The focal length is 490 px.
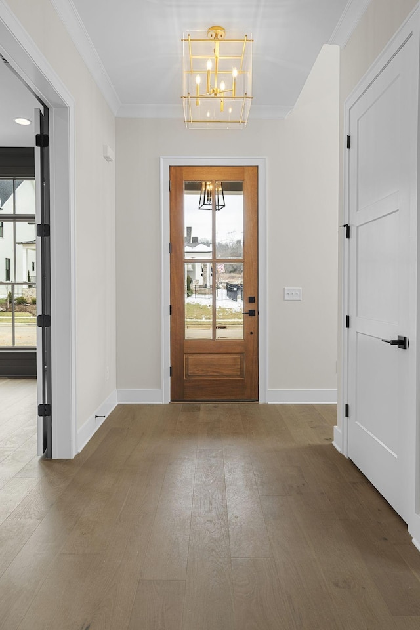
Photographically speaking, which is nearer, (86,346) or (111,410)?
(86,346)

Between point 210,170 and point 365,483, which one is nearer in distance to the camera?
point 365,483

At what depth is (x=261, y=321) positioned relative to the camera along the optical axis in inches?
190

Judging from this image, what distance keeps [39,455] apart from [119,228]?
2355 millimetres

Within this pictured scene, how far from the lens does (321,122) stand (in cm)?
479

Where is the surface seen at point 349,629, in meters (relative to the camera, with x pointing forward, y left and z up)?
(1.62, -0.46, -1.04)

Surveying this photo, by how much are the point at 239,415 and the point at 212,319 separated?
39.3 inches

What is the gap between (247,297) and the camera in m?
4.84

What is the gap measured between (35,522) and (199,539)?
0.81 metres

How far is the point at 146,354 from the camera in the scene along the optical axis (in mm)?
4852

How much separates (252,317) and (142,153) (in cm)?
193

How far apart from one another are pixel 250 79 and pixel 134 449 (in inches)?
106

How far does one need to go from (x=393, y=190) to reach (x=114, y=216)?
2959mm

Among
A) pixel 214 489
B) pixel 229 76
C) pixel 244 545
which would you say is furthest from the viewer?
pixel 229 76

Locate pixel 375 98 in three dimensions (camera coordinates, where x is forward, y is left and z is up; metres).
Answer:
(2.74, -0.92, 1.21)

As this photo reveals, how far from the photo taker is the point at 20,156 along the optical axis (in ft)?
19.8

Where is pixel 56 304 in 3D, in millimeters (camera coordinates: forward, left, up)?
(3242, 1017, 67)

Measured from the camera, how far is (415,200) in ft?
7.19

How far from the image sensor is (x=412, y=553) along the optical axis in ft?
6.89

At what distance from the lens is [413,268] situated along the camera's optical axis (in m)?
2.21

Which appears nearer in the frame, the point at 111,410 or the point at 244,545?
the point at 244,545

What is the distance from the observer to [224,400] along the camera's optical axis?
4.90 metres

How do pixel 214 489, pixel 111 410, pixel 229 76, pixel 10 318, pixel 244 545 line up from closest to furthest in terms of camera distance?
pixel 244 545 → pixel 214 489 → pixel 229 76 → pixel 111 410 → pixel 10 318
